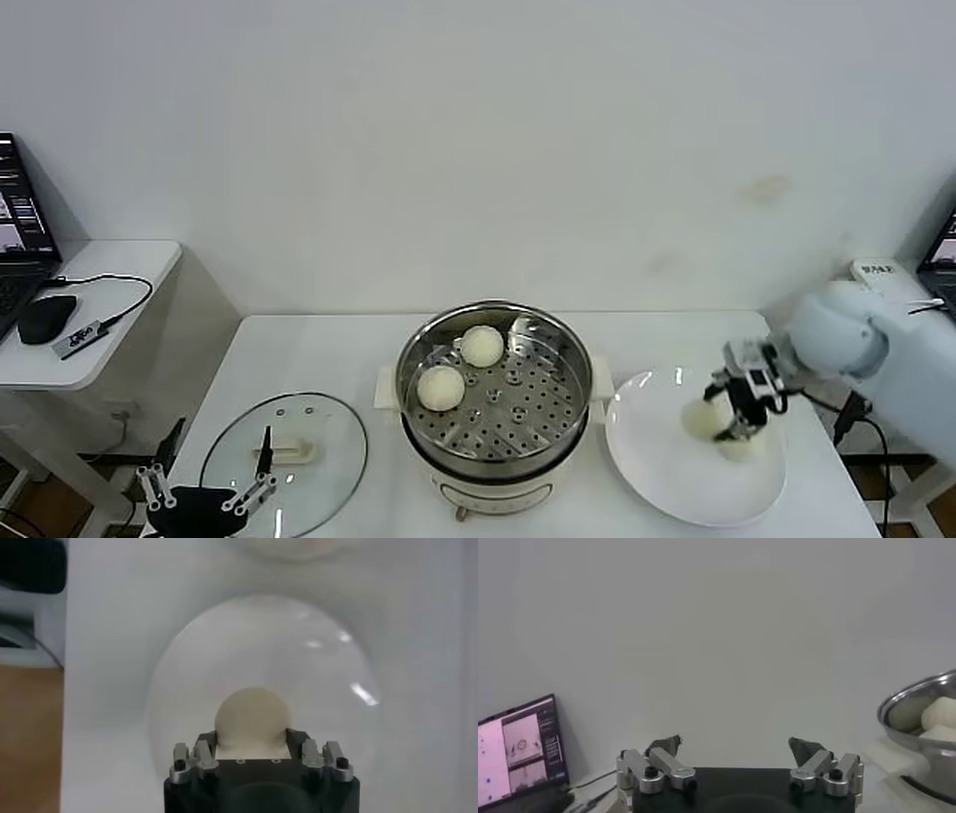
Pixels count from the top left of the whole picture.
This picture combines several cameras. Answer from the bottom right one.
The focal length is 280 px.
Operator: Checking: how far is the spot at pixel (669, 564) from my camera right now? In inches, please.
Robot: Looks like 29 in.
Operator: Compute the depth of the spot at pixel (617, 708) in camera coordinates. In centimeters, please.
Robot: About 80 cm.
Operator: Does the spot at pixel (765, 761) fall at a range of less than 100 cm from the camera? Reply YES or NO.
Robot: YES
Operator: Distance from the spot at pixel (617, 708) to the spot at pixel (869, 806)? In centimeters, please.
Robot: That's roughly 66 cm.
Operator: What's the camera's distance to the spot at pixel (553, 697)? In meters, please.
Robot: 0.83 m, roughly.
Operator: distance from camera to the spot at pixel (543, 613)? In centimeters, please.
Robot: Estimated at 82 cm.
